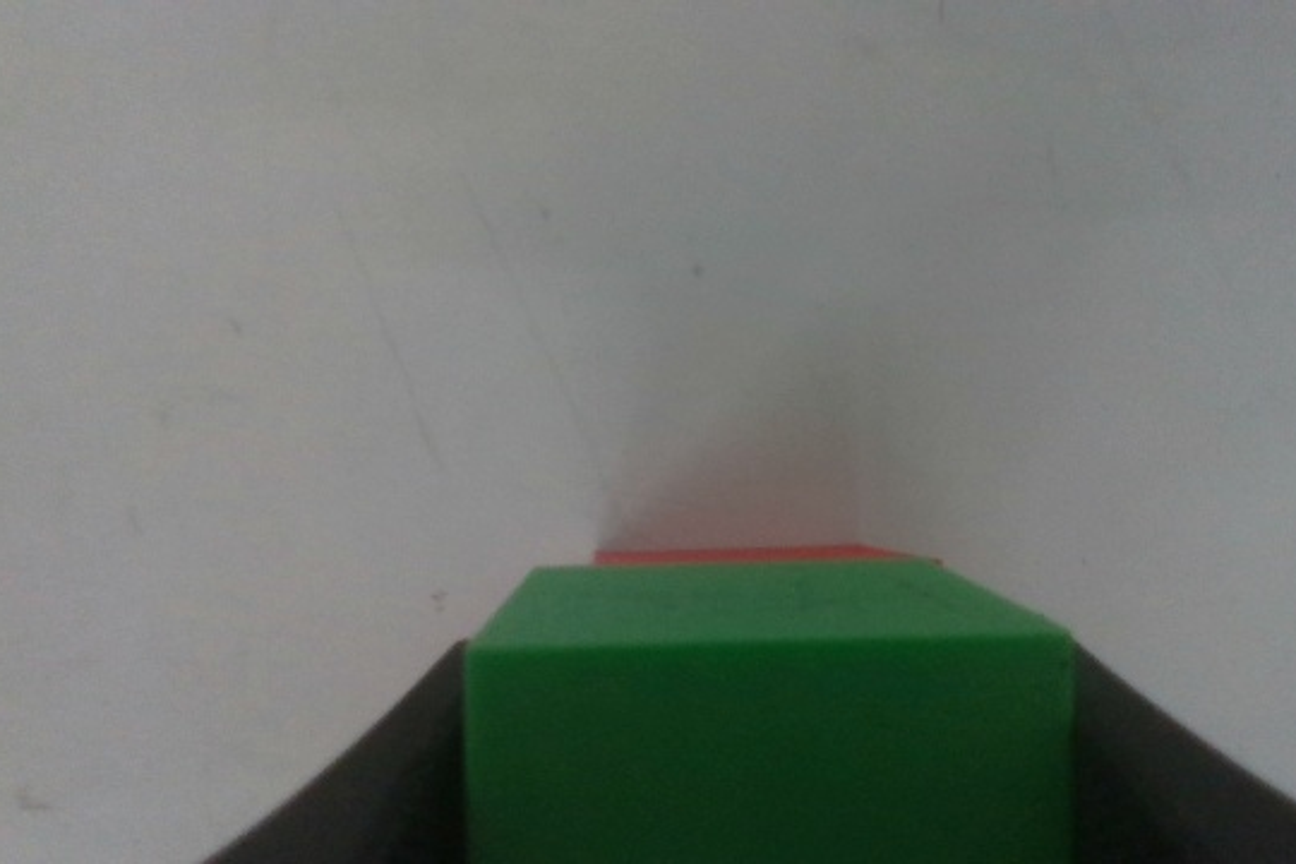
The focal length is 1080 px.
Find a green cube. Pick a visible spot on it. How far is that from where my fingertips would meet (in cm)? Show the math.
Where the fingertips would meet: at (763, 698), depth ≈ 11.9 cm
Green cube: at (790, 711), depth ≈ 9.7 cm
Ahead = object depth - fingertip depth = 9.7 - 11.9 = -2.2 cm
Right of the fingertips ≈ 0.2 cm
Down from the fingertips ≈ -0.4 cm
Total distance = sqrt(ahead^2 + right^2 + down^2) = sqrt((-2.2)^2 + 0.2^2 + (-0.4)^2) = 2.2 cm
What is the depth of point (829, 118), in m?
0.20
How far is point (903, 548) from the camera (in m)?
0.20
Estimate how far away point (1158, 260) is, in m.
0.20
